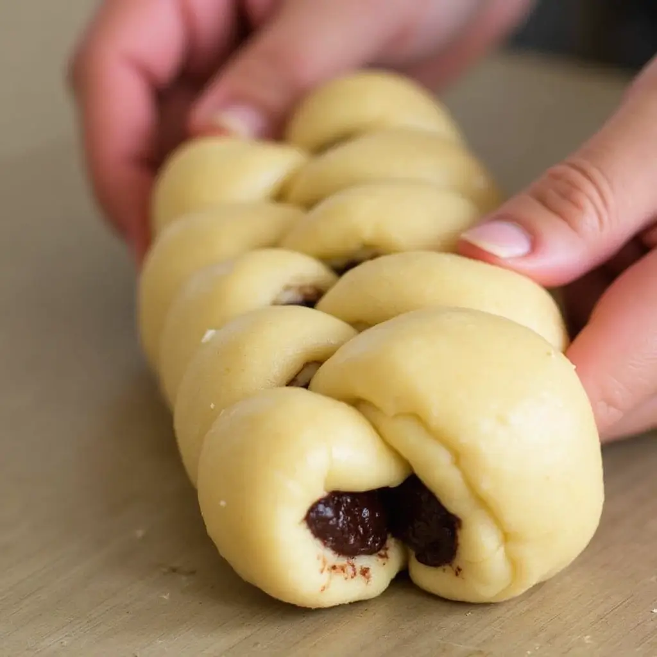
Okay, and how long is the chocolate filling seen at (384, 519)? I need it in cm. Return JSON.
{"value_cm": 3.3}
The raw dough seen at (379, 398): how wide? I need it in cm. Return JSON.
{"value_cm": 8.4}
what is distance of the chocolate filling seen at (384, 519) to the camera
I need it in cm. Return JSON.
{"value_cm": 34.7}
